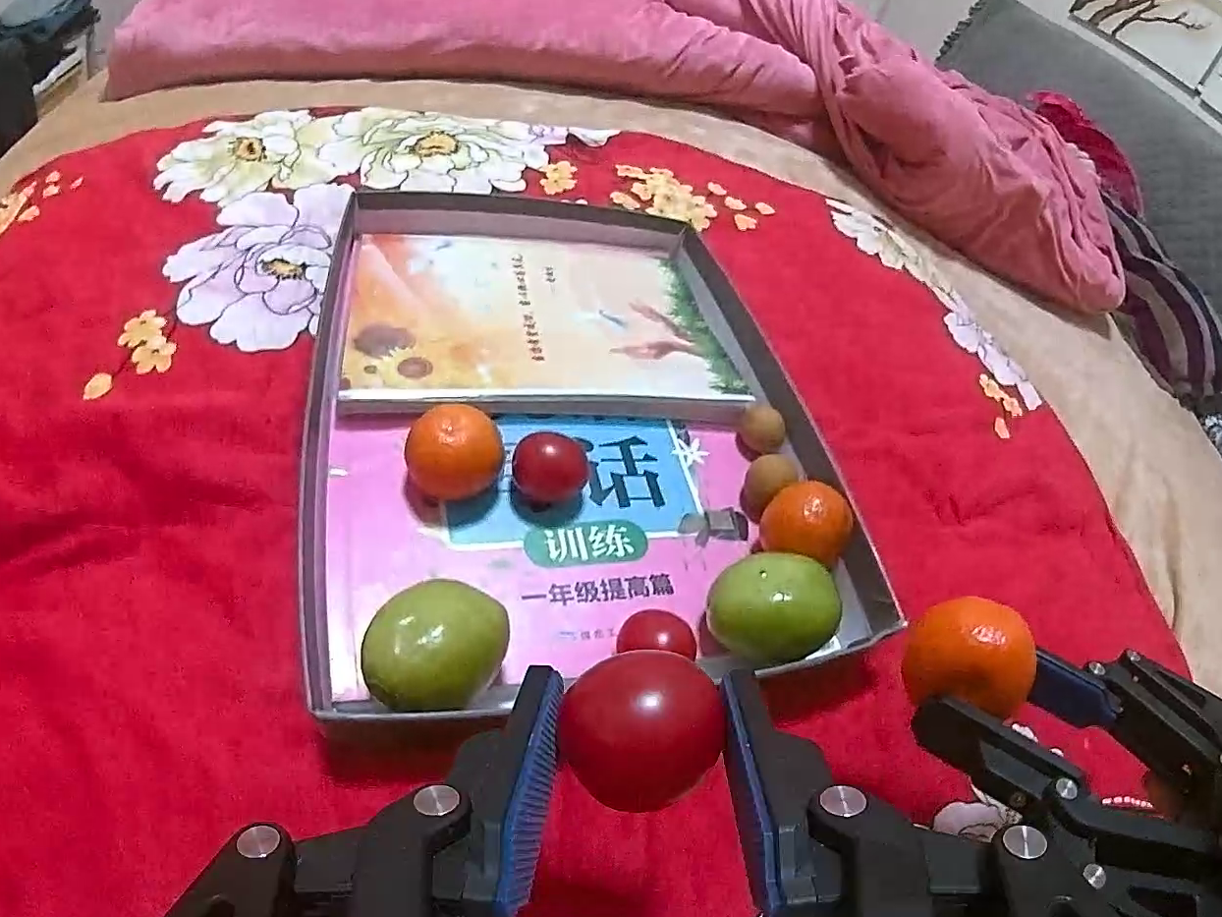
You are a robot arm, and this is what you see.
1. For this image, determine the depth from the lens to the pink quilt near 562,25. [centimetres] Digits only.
51.3
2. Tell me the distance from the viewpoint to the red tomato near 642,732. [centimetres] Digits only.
10.2
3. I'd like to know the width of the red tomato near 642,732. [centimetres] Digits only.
3.2
